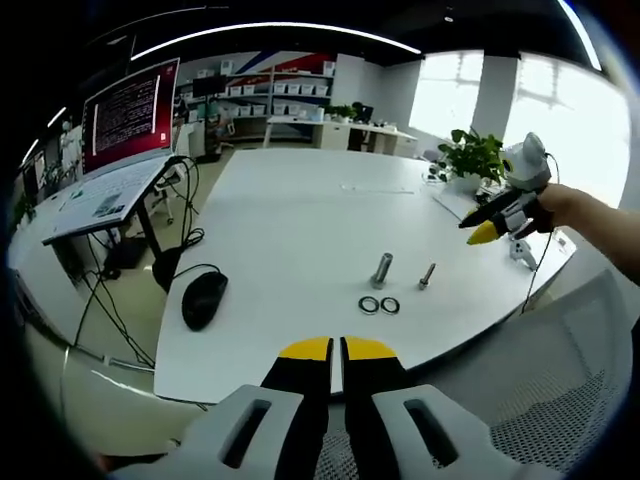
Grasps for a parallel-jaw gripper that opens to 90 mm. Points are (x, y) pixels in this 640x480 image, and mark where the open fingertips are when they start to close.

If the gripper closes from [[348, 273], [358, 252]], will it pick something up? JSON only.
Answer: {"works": false, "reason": "misses"}

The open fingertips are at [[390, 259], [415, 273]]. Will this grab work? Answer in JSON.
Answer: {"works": false, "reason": "misses"}

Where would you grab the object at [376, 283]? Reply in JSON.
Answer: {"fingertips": [[369, 262], [396, 277]]}

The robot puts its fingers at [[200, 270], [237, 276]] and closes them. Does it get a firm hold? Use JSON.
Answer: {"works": false, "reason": "slips"}

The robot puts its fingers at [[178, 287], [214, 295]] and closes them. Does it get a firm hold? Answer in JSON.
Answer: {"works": false, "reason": "finger_hits_object"}

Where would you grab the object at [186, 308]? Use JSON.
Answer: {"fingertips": [[180, 303], [226, 309]]}

